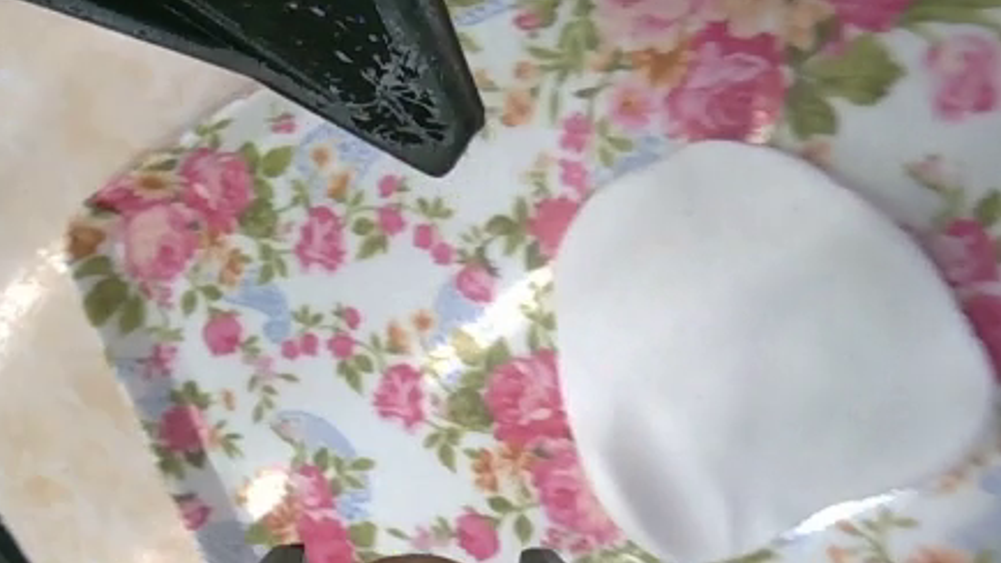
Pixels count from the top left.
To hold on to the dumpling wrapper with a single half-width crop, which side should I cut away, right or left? left
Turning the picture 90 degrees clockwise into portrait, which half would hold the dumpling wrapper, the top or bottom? bottom
